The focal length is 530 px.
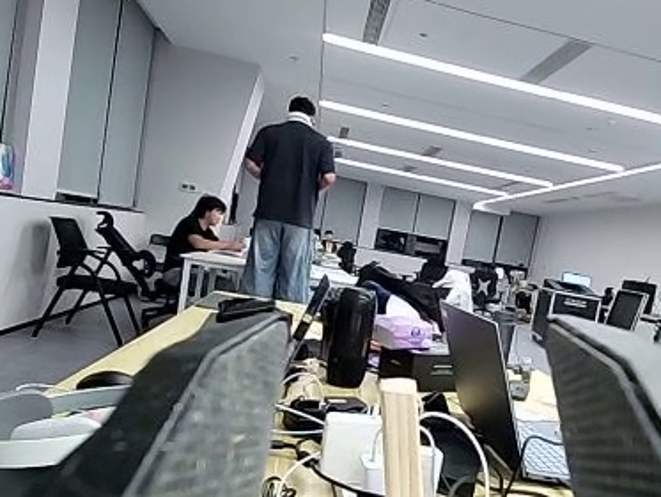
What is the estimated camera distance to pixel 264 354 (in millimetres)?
89

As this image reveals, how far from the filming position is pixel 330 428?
58.0 centimetres

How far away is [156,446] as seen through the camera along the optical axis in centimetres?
6.1

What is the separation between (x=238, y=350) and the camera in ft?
0.261

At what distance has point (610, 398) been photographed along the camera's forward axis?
6.5 centimetres

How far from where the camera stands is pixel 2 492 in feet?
1.660

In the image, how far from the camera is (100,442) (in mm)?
63

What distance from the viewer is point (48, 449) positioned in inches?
20.13

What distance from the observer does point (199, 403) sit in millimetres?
68
